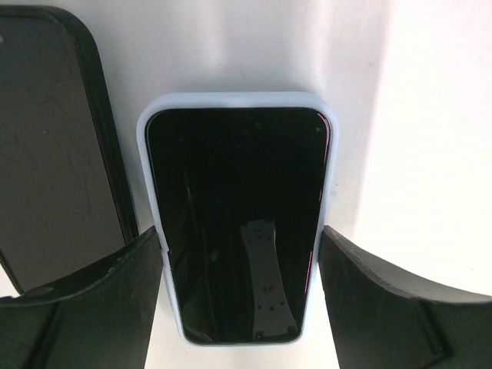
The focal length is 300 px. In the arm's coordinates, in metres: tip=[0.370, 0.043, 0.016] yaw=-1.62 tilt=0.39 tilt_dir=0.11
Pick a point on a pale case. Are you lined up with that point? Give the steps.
Pale case: pixel (234, 223)
Going straight down, the gripper lands at: (244, 222)
Offset right in the image ≈ -0.003 m
Offset up in the image ≈ 0.012 m
Image right, in the arm's axes = (cos(yaw), sin(yaw)) = (cos(-1.62), sin(-1.62)) = (-0.049, -0.999)
Image up, in the arm's axes = (-sin(yaw), cos(yaw)) = (0.999, -0.049)
Move = offset right · image right + offset up · image up = -0.003 · (-0.049, -0.999) + 0.012 · (0.999, -0.049) = (0.012, 0.002) m
Target = tip + move = (0.370, 0.043) + (0.012, 0.002) = (0.382, 0.045) m
Length of the move = √(0.012² + 0.002²) = 0.012 m
Lined up (within 0.02 m)? 0.012 < 0.02, so yes
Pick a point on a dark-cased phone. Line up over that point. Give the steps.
Dark-cased phone: pixel (54, 154)
Going straight down, the gripper lands at: (244, 222)
Offset right in the image ≈ -0.080 m
Offset up in the image ≈ 0.040 m
Image right, in the arm's axes = (cos(yaw), sin(yaw)) = (cos(-1.62), sin(-1.62)) = (-0.049, -0.999)
Image up, in the arm's axes = (-sin(yaw), cos(yaw)) = (0.999, -0.049)
Move = offset right · image right + offset up · image up = -0.080 · (-0.049, -0.999) + 0.040 · (0.999, -0.049) = (0.044, 0.078) m
Target = tip + move = (0.370, 0.043) + (0.044, 0.078) = (0.414, 0.121) m
Length of the move = √(0.044² + 0.078²) = 0.090 m
Lined up before the move (within 0.02 m)? 0.090 ≥ 0.02, so no
